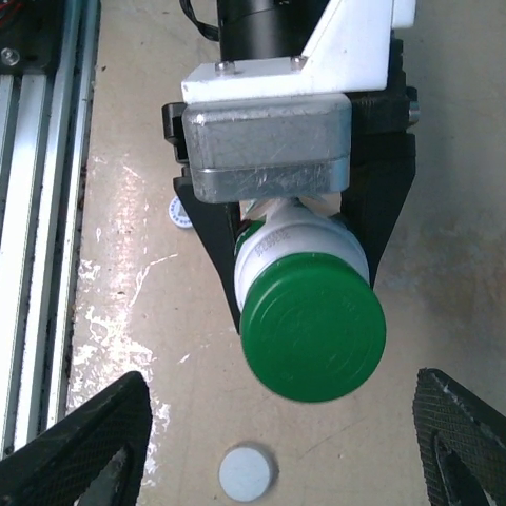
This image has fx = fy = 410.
1. When the white cap located at column 247, row 470 is the comparison point, does the dark green cap located at column 313, row 328 sit closer to the camera or farther from it?
Closer.
2. The dark green cap located at column 313, row 328 stays where it is. Does the white cap located at column 247, row 470 need to move up or down in the image to get there?
Up.
3. Does the white cap located at column 247, row 470 show up to the left of the hand in the frame? (Y/N)
Y.
